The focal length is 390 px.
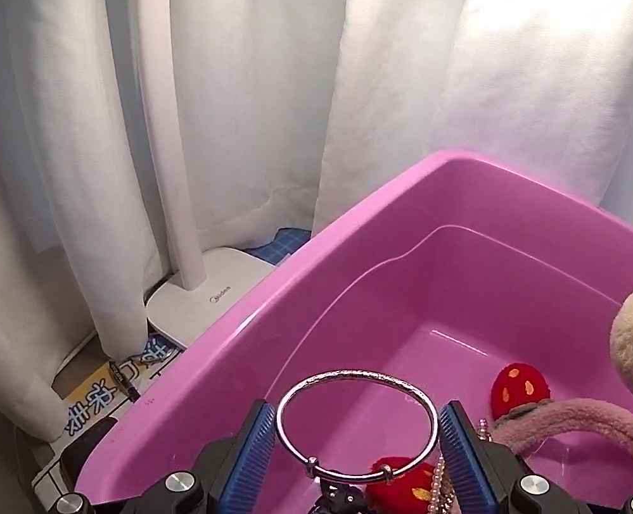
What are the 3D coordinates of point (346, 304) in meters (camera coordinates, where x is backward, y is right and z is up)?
(-0.231, 0.018, -0.029)

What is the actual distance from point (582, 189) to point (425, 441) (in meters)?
0.24

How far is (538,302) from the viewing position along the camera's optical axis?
0.30m

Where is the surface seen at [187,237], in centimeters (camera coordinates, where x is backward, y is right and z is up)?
(-36.4, -12.6, 2.2)

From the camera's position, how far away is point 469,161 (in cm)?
28.2

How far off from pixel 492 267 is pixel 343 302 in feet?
0.54

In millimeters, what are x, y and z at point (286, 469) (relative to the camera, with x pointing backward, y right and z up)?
(-238, -24, -144)

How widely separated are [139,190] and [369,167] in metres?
0.22

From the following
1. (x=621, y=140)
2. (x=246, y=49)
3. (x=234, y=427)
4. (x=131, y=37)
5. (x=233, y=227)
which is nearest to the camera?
(x=234, y=427)

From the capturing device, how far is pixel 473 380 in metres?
0.33

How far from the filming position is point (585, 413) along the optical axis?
21.5 centimetres

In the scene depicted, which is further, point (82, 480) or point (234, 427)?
point (234, 427)

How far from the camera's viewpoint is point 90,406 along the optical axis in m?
0.31

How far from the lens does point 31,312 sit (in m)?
0.30

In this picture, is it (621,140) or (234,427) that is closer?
(234,427)

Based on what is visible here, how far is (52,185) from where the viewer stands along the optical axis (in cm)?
22.1

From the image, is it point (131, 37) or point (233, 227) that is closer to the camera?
point (131, 37)

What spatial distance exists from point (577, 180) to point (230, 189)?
320mm

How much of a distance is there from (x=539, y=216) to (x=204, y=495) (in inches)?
11.56

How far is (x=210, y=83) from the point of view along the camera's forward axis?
0.973ft

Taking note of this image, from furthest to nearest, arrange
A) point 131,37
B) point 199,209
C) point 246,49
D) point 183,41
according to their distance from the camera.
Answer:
1. point 199,209
2. point 246,49
3. point 183,41
4. point 131,37

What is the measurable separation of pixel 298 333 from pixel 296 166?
0.997 ft

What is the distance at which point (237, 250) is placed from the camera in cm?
46.2
